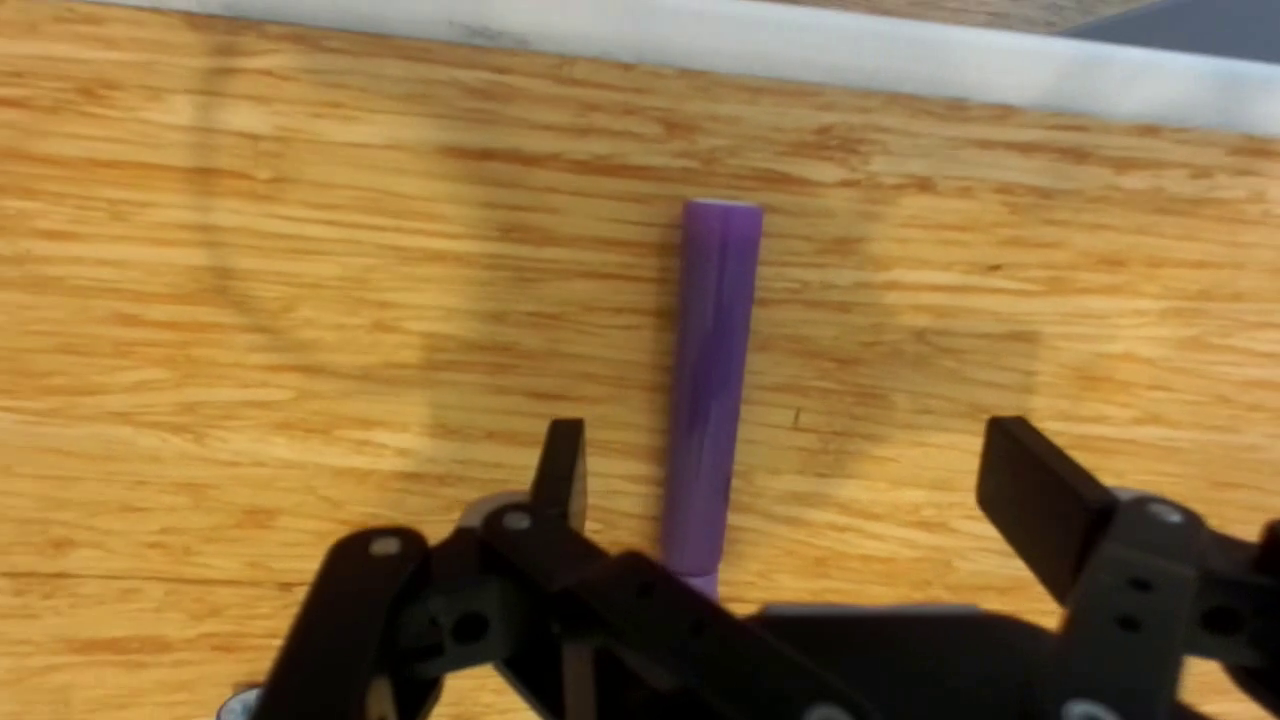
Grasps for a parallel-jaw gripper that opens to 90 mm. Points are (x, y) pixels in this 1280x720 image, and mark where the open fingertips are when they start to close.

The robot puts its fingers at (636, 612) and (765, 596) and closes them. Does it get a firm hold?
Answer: No

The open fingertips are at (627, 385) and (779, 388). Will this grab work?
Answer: Yes

